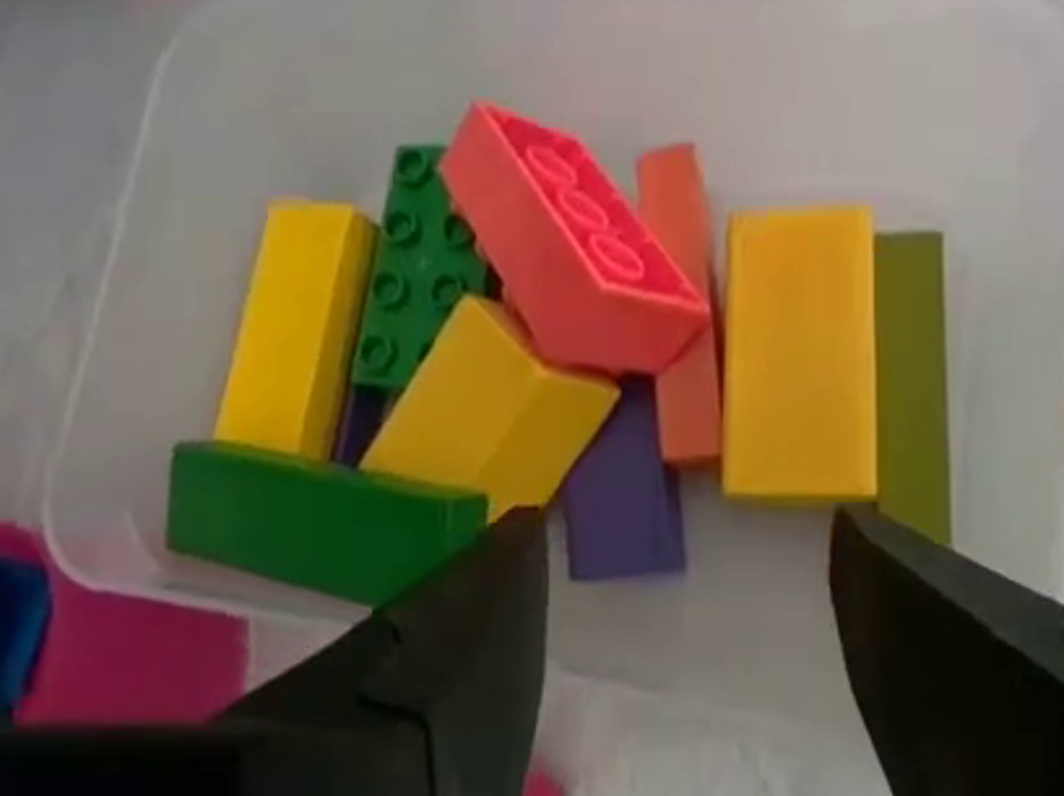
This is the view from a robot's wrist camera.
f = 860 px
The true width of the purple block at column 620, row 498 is one inch.
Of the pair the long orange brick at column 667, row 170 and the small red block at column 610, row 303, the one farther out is the long orange brick.
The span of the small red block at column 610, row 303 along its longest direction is three inches.
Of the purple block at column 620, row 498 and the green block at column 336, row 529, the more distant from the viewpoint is the purple block.
